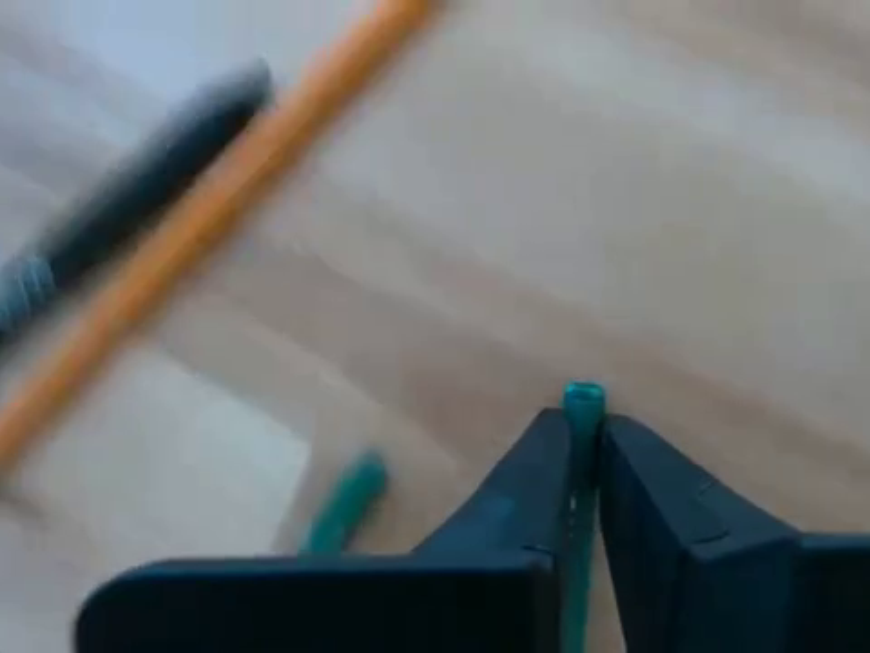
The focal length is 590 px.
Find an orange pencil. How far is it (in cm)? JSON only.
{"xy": [267, 147], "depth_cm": 12.6}
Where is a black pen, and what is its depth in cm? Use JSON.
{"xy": [106, 220], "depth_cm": 12.9}
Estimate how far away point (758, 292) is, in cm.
10.8
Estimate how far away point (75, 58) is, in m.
0.137
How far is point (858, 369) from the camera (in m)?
0.105
